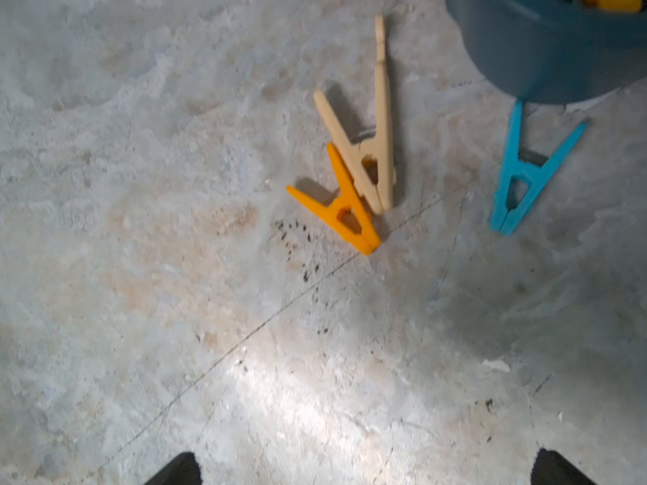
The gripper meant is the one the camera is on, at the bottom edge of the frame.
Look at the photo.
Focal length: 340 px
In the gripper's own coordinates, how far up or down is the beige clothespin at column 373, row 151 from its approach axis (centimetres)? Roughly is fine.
up: 7 centimetres
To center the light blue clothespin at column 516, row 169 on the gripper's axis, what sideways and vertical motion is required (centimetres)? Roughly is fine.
right: 6 centimetres, up: 6 centimetres
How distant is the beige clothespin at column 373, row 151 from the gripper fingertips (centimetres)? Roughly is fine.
11 centimetres
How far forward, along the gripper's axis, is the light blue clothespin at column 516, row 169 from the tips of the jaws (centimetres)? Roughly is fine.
8 centimetres
